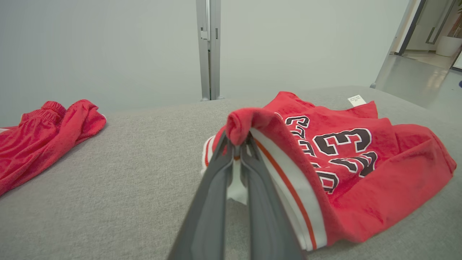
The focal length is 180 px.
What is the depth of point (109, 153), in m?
0.250
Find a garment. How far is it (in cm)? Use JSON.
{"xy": [358, 168], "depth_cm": 20.9}
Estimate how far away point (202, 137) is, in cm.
28.8
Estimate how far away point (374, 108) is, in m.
0.342
